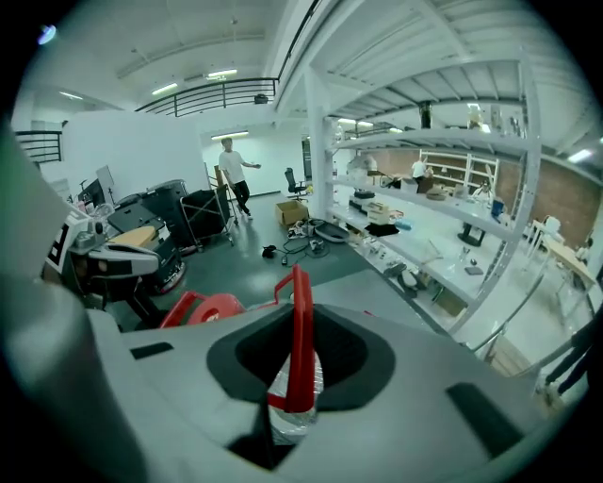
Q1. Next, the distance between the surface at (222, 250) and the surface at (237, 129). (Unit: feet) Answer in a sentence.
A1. They're about 15.2 feet apart.

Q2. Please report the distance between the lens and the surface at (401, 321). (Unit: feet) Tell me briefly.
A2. 2.0 feet or so.

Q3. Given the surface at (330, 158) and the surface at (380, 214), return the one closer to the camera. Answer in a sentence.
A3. It's the surface at (380, 214).

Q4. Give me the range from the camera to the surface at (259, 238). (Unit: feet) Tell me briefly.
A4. 6.8 feet, roughly.

